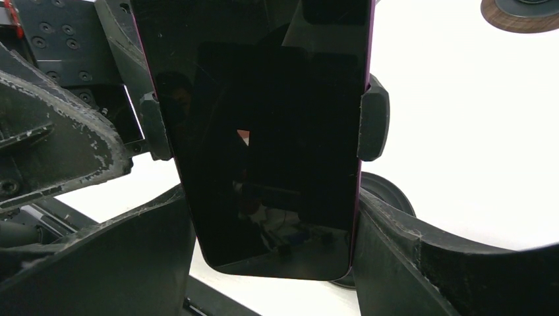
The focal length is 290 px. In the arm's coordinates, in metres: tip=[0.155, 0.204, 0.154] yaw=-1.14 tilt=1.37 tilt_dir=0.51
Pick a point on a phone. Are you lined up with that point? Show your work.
Phone: at (259, 62)
Where the gripper would land if it went straight down: (272, 191)
Gap right in the picture ≈ 0.024 m (as if seen from straight overhead; perspective puts the point's pixel left of the landing spot)
Gap up in the picture ≈ 0.013 m
Picture right, in the arm's axes = (cos(yaw), sin(yaw)) = (cos(-1.14), sin(-1.14)) = (0.418, -0.909)
Picture up, in the arm's axes = (-sin(yaw), cos(yaw)) = (0.909, 0.418)
Move = gap right × picture right + gap up × picture up = 0.024 × (0.418, -0.909) + 0.013 × (0.909, 0.418) = (0.022, -0.016) m
Target = tip + move = (0.155, 0.204) + (0.022, -0.016) = (0.177, 0.188) m
Distance to move = √(0.022² + (-0.016)²) = 0.027 m
Lined up (within 0.02 m)? 0.027 ≥ 0.02, so no
